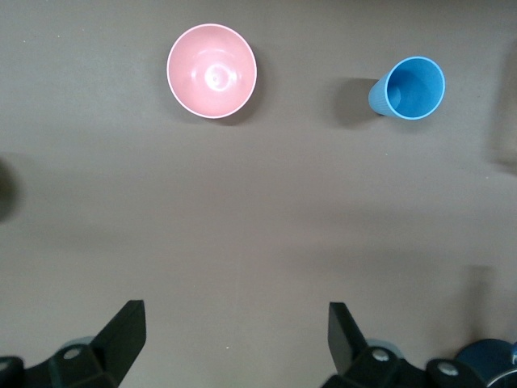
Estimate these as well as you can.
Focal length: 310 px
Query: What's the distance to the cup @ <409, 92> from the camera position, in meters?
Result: 0.497 metres.
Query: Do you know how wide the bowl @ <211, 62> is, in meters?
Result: 0.135 metres.
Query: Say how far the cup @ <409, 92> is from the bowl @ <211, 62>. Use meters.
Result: 0.322 metres.
